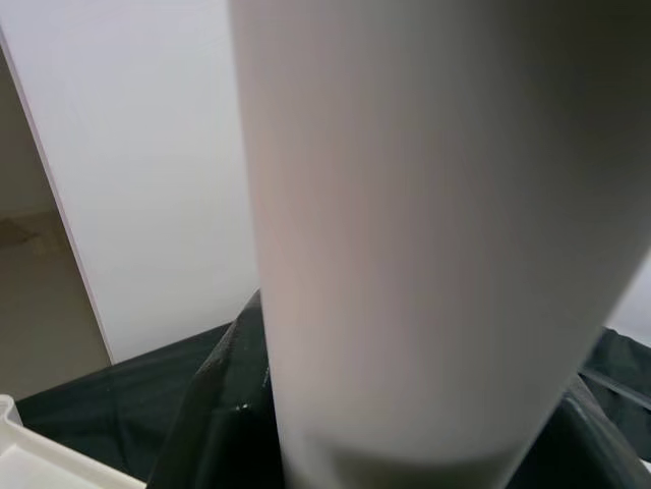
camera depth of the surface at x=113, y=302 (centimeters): 58.4
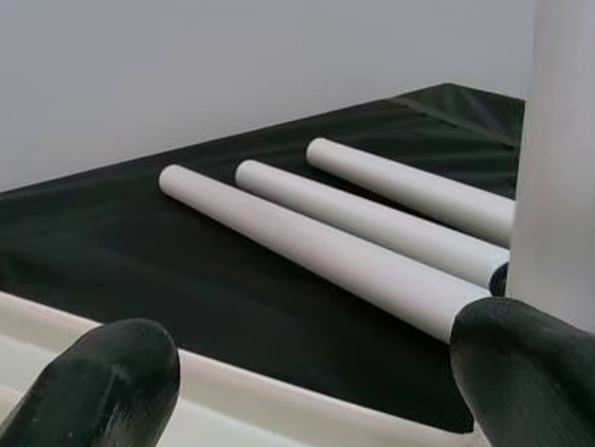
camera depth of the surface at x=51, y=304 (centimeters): 36.1
